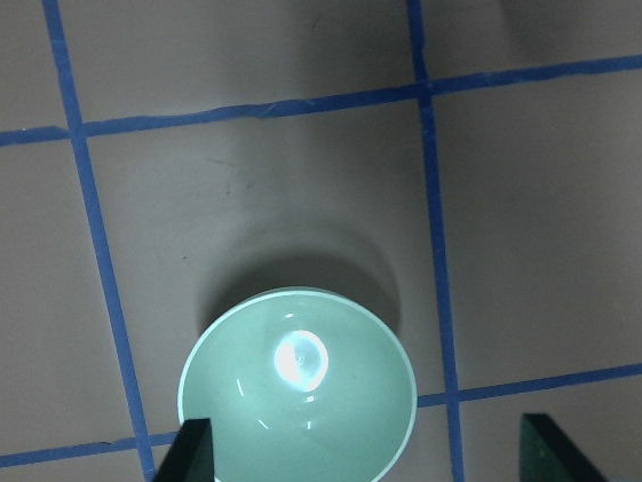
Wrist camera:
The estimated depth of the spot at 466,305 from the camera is 412 millimeters.
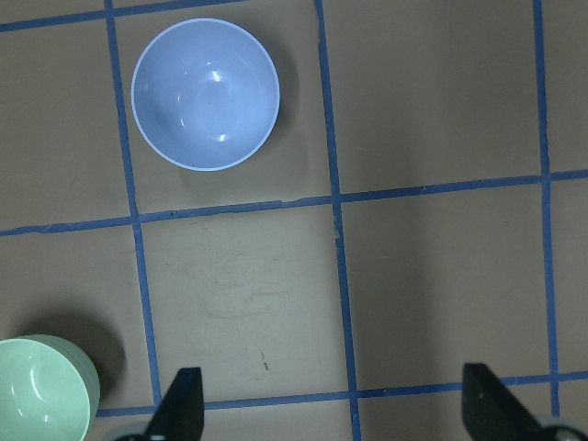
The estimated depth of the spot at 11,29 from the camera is 496 millimeters.
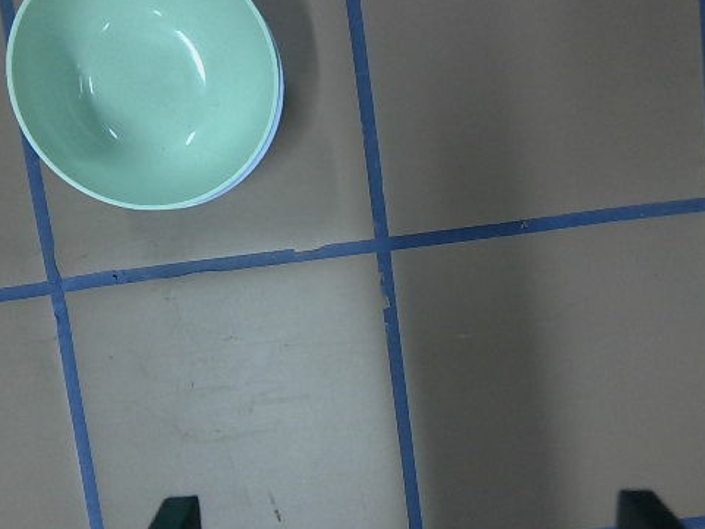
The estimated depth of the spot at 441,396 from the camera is 512 millimeters.
